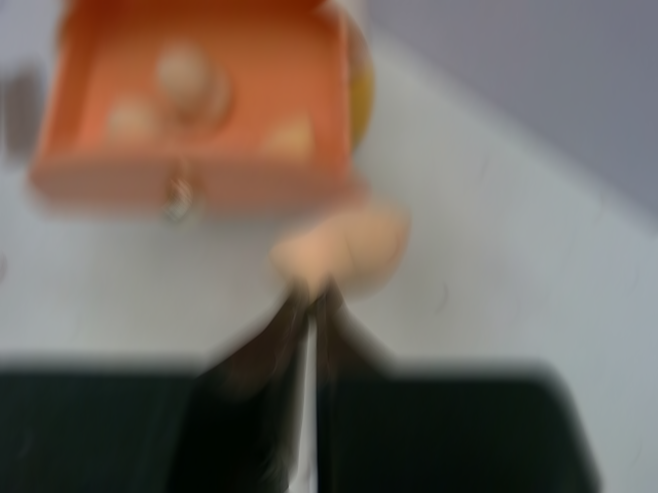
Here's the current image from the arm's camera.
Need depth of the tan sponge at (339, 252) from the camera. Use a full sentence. From the viewpoint of this photo, the tan sponge at (339, 252) is 140 mm away.
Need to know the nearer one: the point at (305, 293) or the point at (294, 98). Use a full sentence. For the point at (305, 293) versus the point at (294, 98), closer to the camera is the point at (305, 293).
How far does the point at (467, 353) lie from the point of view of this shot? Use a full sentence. The point at (467, 353) has a depth from the camera of 392 mm.
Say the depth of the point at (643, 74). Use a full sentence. Measured from the camera, the point at (643, 74) is 335 mm away.
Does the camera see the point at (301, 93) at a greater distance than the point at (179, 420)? Yes.
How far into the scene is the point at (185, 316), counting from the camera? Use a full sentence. The camera sees the point at (185, 316) at a depth of 410 mm.
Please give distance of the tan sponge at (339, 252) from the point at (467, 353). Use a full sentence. distance from the tan sponge at (339, 252) to the point at (467, 353) is roughly 301 mm
